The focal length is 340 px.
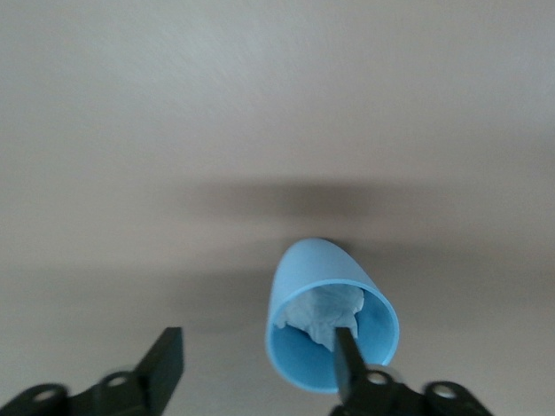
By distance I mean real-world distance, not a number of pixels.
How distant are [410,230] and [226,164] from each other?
0.168 meters

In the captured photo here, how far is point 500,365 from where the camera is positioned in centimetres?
33.9

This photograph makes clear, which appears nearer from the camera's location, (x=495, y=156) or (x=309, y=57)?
(x=309, y=57)

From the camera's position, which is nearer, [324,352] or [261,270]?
[324,352]

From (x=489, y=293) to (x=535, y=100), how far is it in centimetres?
17.1

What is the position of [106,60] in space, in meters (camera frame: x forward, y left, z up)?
(0.256, 0.127, 0.110)

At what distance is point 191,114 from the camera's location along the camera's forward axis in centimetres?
26.8

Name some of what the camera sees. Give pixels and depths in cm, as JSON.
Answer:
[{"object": "blue cup", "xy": [374, 328], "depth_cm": 22.8}]

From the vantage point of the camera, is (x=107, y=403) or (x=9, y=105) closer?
(x=107, y=403)

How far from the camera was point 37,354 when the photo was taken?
319mm

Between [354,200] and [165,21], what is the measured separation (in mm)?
200

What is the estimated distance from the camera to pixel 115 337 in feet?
1.042

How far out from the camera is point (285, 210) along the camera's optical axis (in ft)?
0.954

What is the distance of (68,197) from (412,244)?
29.5 centimetres

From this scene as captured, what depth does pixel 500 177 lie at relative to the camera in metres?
0.288

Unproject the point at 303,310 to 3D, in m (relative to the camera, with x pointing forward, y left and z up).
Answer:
(0.247, -0.019, -0.074)

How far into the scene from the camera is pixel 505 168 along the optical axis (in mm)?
286

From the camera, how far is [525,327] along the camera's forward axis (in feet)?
1.075
